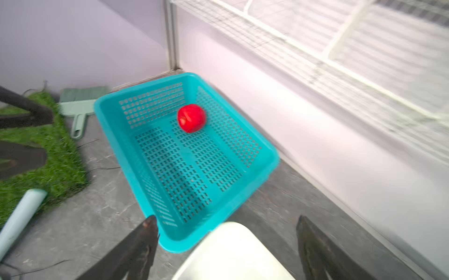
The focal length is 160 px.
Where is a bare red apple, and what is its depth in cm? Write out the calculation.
Position in the image: (191, 118)
Edges: (178, 122), (205, 114)
Apparent size = √((205 - 178)² + (122 - 114)²) = 28 px
Real size ≈ 7.7 cm
Distance = focal length × real size / apparent size = 160 × 7.7 / 28 = 44.0 cm
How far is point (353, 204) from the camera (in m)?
0.392
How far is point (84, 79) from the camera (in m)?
0.477
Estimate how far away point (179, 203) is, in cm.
34.1
